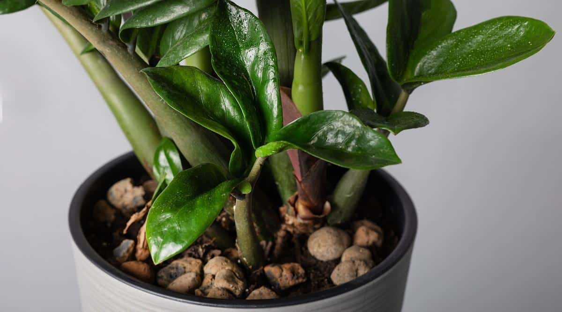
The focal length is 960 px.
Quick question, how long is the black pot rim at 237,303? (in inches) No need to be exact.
It's 6 inches long.
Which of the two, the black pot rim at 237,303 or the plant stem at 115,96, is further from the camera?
The plant stem, I'd say.
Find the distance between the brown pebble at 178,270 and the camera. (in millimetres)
About 491 millimetres from the camera.
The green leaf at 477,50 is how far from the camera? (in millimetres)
About 438 millimetres.
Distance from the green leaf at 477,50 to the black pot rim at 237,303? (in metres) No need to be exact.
I'd say 0.16 metres.
